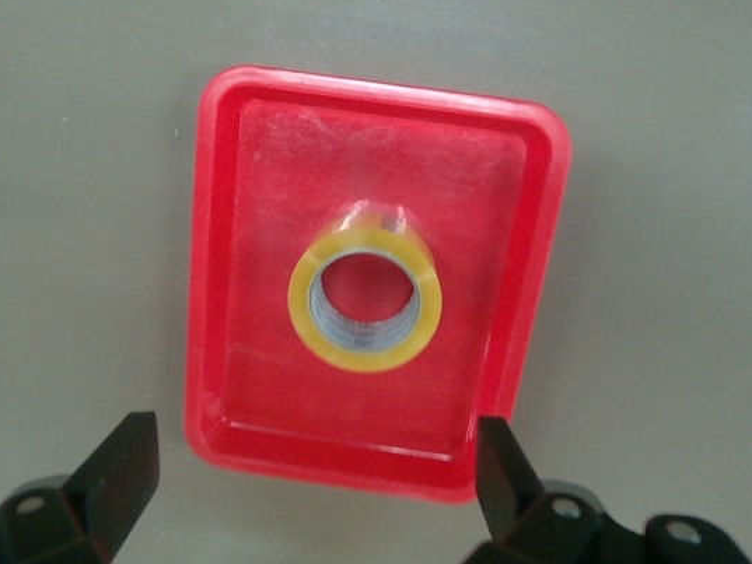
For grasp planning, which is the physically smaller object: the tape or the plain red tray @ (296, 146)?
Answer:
The tape
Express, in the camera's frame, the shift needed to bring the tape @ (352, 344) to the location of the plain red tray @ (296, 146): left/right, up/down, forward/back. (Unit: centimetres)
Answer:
Left 4.3 cm, then up 15.2 cm, then forward 0.5 cm
